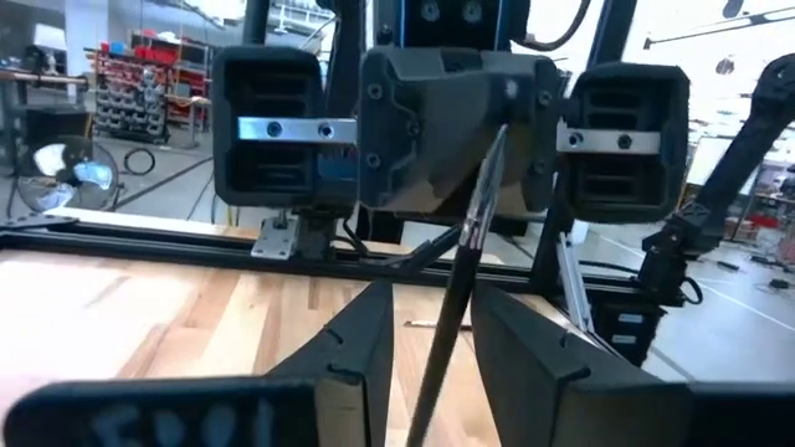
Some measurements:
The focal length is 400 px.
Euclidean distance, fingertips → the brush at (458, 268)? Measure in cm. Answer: 1.0 centimeters
